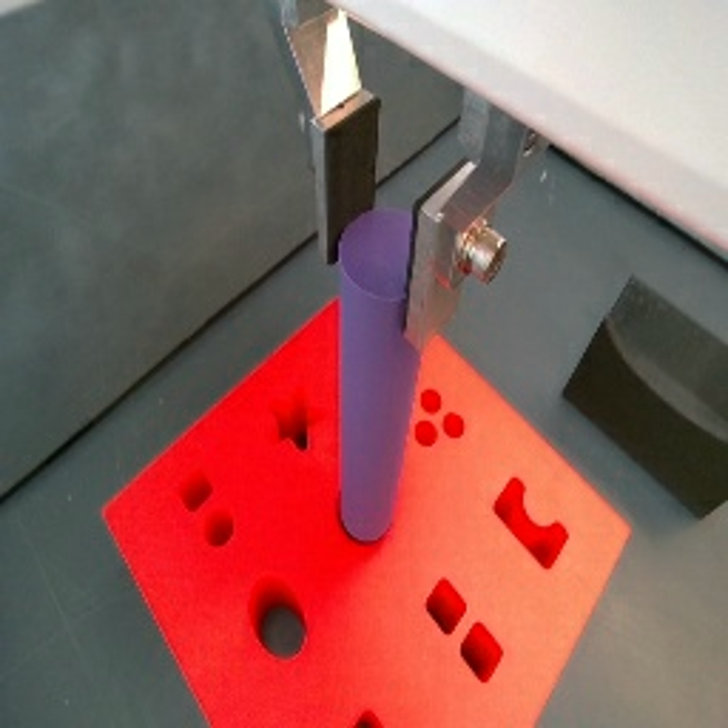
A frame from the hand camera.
nearer to lens (the surface at x=308, y=226 / the surface at x=587, y=379) ... surface at x=587, y=379
viewer distance to the surface at x=63, y=590 (millimetres) ... 290
camera-to-surface at x=206, y=140 distance (millimetres) ... 376
viewer distance to the surface at x=300, y=254 (millimetres) ... 436
depth to the surface at x=592, y=482 (millimetres) ... 340
the surface at x=484, y=456 distance from viewpoint (millimetres) ... 289
